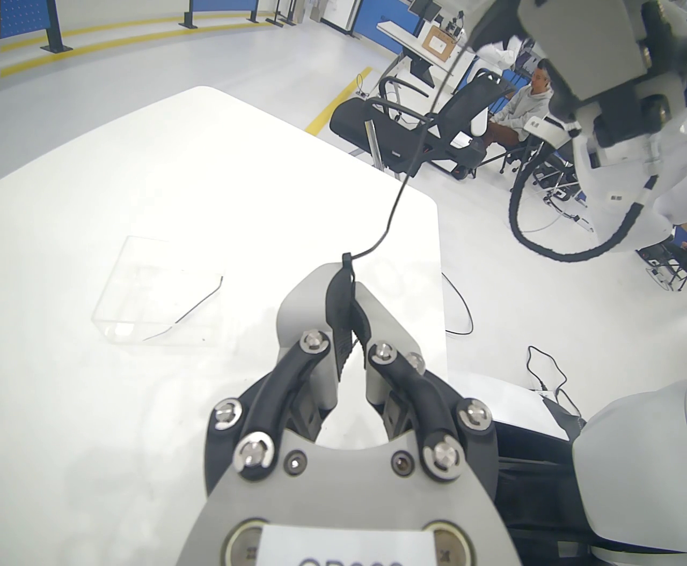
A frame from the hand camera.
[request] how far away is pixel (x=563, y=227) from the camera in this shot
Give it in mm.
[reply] 2733 millimetres
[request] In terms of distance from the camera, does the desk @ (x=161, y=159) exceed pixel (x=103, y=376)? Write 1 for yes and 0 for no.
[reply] 1
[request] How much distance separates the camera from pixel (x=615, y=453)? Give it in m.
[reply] 0.312 metres
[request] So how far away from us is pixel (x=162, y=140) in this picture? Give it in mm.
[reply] 387 millimetres
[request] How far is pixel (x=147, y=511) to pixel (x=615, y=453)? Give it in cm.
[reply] 53.7 centimetres
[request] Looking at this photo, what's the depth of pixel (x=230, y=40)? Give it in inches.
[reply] 93.9 inches
